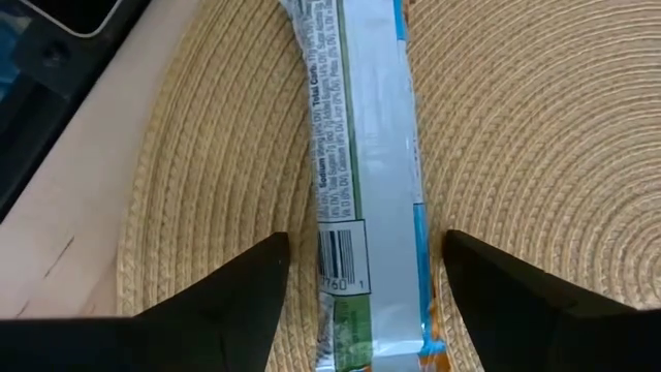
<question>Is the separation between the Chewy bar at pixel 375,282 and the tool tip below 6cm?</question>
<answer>yes</answer>
